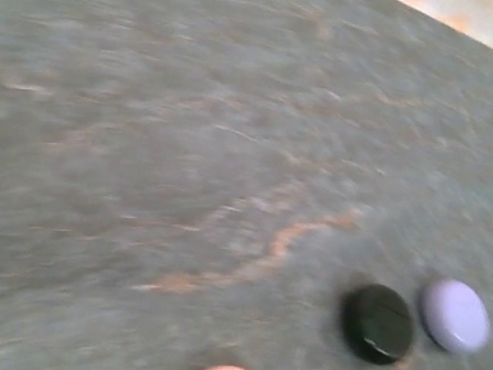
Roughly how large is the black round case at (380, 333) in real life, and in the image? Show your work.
True span ~ 4.7 cm
Endpoints: (363, 286), (391, 362)
Span in pixels = sqrt((391 - 363)**2 + (362 - 286)**2) = 81 px
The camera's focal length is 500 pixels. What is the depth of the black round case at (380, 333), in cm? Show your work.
Distance from the camera = focal length * true span / span in pixels = 500 * 4.7 / 81 = 29.0 cm
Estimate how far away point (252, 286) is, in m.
0.287
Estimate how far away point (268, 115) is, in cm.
34.1
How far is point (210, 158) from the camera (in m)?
0.305
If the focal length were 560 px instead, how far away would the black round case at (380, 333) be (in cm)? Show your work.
Distance from the camera = focal length * true span / span in pixels = 560 * 4.7 / 81 = 32.5 cm
